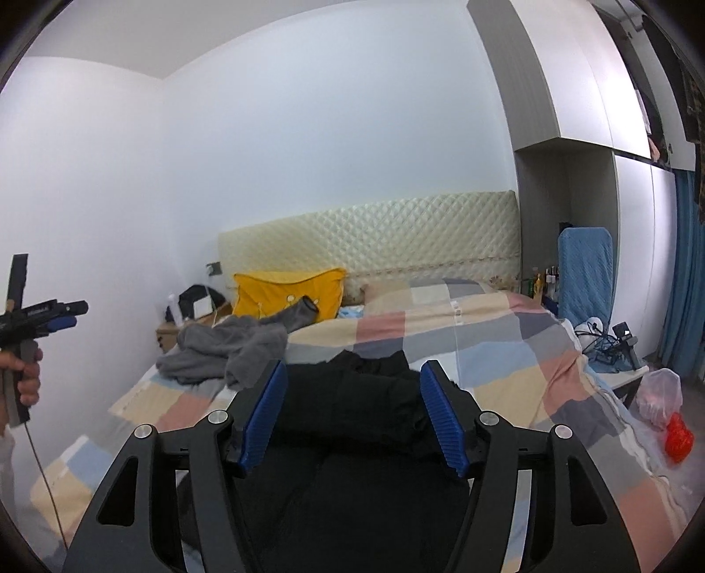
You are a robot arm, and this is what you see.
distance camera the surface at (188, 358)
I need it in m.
Looks like 0.91 metres.
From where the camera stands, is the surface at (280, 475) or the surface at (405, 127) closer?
I'd say the surface at (280, 475).
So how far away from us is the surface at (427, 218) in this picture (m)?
1.27 metres or so.
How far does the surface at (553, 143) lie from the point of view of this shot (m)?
The depth is 0.79 metres.
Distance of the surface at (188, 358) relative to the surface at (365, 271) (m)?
Best guess: 0.94 metres.
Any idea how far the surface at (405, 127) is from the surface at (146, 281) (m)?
Just about 1.79 metres.
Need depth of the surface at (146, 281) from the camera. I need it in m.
That's 1.37 metres.
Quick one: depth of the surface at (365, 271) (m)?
Maybe 1.40 metres.
